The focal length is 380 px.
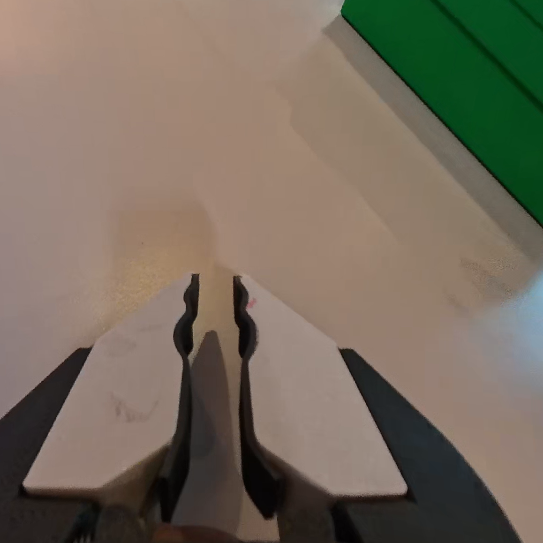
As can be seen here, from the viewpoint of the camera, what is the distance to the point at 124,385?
7.8cm

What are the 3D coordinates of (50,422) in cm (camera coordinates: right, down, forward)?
(-4.4, 3.0, 6.7)

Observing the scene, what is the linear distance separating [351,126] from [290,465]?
0.266m

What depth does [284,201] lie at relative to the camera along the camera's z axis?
22.7 cm

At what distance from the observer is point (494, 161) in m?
0.328

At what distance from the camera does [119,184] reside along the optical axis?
0.609 ft

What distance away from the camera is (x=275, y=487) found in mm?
67

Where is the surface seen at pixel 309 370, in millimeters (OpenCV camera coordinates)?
(8, 24, 89)

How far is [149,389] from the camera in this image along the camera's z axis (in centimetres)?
7.8

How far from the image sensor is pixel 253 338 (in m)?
0.098

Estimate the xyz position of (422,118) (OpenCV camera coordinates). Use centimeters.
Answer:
(11.5, -11.7, 33.5)

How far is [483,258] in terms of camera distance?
0.277 meters

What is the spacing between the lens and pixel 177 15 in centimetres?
27.2

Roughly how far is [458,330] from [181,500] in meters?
0.181
